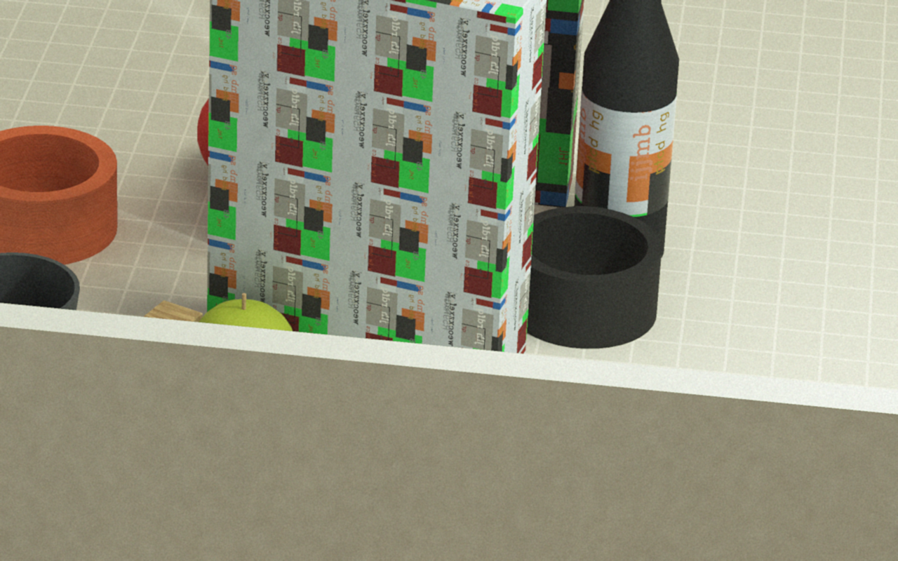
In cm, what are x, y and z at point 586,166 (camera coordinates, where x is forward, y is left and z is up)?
(242.9, -8.7, 7.2)

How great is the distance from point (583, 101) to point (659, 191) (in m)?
0.08

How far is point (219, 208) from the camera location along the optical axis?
7.550ft

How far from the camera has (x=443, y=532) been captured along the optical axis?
5.903 ft

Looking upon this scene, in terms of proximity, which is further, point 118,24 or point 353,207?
point 118,24

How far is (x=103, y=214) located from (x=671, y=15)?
0.52 m

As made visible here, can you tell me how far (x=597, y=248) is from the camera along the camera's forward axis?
7.974 feet

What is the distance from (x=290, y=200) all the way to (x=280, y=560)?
0.50 metres

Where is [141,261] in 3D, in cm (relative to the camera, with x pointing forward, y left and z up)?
(243.9, 19.5, 1.2)

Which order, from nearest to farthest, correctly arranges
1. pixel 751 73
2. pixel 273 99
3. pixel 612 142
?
pixel 273 99 < pixel 612 142 < pixel 751 73

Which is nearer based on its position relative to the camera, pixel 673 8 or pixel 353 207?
pixel 353 207

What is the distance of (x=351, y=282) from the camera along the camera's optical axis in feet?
7.53

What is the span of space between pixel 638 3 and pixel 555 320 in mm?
202

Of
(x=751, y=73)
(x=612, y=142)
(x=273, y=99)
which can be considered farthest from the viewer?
(x=751, y=73)

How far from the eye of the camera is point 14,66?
265.9cm

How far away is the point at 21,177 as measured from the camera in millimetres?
2492

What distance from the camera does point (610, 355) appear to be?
2365mm

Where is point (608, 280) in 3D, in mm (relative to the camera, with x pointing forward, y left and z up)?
(2348, -97, 0)

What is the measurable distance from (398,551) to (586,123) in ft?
2.16

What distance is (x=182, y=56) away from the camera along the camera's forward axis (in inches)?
105.56

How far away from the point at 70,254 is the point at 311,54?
0.28 metres

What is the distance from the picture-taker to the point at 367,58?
2214mm
